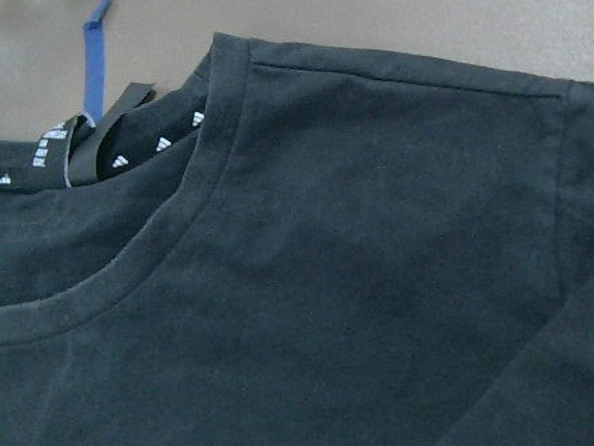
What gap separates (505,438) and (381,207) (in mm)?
91

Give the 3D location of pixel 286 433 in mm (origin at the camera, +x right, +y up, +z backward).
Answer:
(-4, -73, -215)

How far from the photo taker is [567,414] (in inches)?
7.37

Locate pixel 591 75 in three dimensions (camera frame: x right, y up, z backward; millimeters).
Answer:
(111, 56, -227)

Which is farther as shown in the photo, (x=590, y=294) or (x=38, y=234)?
(x=38, y=234)

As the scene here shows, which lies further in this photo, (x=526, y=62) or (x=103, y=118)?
(x=103, y=118)

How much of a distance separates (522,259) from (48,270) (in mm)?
187

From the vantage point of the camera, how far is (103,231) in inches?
10.12

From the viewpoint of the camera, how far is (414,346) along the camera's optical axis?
8.33 inches

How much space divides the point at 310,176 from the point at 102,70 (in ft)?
0.391

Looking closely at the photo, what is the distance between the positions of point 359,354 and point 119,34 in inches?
7.41

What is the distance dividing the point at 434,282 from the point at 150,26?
7.03 inches

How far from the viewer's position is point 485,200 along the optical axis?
0.220 m

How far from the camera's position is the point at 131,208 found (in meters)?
0.257

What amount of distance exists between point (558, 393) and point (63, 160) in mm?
214

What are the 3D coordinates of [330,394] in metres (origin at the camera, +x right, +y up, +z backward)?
(0.012, -0.060, -0.215)

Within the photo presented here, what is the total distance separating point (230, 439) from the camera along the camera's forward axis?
22.0cm

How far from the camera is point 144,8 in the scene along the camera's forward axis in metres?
0.296

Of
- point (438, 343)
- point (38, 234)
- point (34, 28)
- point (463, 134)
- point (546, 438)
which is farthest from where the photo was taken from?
point (34, 28)

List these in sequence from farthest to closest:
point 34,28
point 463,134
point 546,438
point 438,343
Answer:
point 34,28
point 463,134
point 438,343
point 546,438

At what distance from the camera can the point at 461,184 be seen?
0.736 ft

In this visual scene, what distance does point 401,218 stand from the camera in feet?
0.744
